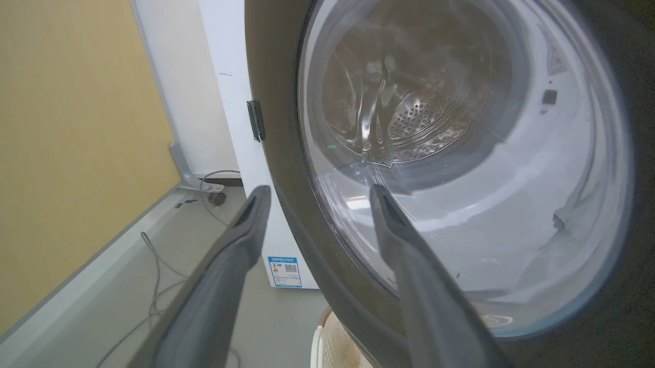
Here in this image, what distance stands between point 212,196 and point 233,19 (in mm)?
813

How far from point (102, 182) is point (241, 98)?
2.150 ft

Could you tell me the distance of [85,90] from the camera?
26.30 inches

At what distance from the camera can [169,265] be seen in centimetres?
76.3

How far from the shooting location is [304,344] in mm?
531

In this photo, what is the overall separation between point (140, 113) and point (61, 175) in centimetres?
31.5

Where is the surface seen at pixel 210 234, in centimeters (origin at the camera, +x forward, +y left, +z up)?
(86.9, 39.6, -19.6)

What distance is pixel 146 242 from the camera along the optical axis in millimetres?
855

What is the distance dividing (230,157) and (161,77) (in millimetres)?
381

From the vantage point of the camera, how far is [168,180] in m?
0.983

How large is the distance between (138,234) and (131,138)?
1.108 feet

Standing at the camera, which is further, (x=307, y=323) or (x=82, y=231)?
(x=82, y=231)

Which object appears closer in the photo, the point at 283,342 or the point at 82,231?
the point at 283,342

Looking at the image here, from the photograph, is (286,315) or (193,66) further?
(193,66)

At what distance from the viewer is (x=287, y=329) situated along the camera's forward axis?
0.563m

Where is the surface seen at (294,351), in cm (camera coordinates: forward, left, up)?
(52.1, 6.3, -36.6)

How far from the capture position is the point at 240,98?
0.388m

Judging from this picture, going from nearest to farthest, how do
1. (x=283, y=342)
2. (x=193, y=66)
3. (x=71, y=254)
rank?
(x=283, y=342), (x=71, y=254), (x=193, y=66)

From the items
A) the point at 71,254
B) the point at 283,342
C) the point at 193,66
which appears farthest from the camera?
the point at 193,66

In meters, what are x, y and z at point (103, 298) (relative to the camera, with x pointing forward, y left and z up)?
(0.676, 0.619, -0.338)

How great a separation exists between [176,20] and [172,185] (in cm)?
60.4

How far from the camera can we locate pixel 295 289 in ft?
2.127

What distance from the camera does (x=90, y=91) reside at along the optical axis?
2.232 ft
